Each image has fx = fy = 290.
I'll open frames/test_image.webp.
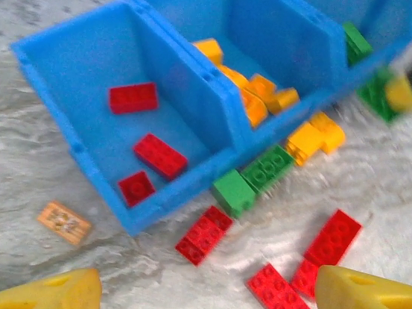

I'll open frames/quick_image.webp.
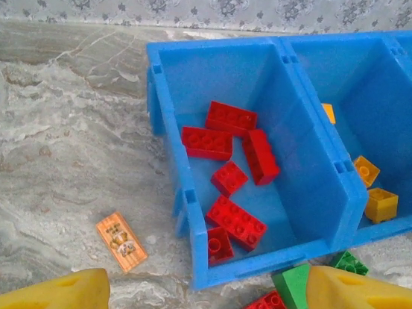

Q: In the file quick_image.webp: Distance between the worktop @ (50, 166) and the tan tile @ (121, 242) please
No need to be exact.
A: 13cm
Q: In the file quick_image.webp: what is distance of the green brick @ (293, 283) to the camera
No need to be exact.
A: 30cm
